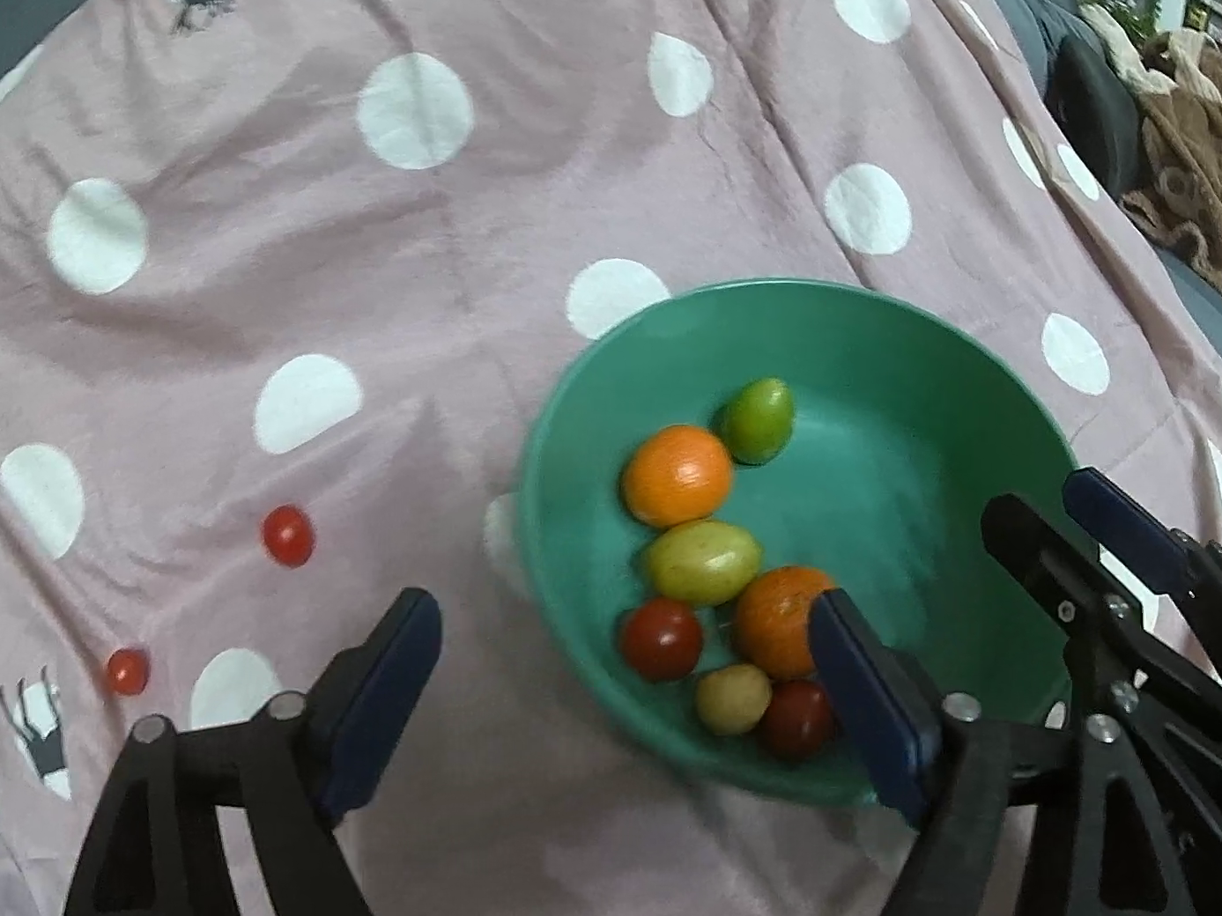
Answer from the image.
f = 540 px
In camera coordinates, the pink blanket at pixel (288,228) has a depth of 23.2 centimeters.
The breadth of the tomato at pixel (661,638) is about 3.0 centimeters.
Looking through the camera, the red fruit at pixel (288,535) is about 22.4 centimeters away.
